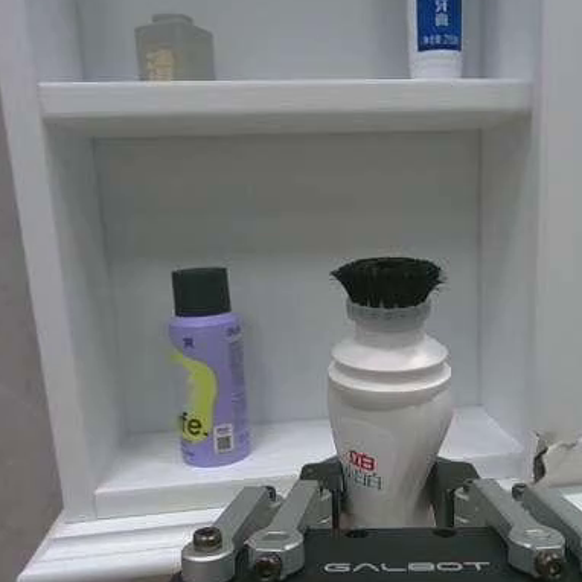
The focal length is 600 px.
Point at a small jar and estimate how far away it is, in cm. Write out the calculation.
Position in the image: (174, 49)
Edge pixels: (136, 48), (213, 46)
Span in the image = sqrt((213 - 136)**2 + (48 - 46)**2) = 77 px
True span ~ 4.2 cm
Distance from the camera = focal length * true span / span in the image = 600 * 4.2 / 77 = 32.7 cm
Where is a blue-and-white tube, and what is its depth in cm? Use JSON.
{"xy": [438, 17], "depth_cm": 34.6}
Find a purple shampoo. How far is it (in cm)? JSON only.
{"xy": [209, 367], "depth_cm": 34.3}
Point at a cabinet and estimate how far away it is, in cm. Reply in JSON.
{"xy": [279, 102], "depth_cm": 30.0}
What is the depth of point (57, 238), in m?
0.301
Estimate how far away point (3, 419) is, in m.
0.408
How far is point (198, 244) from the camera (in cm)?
39.4
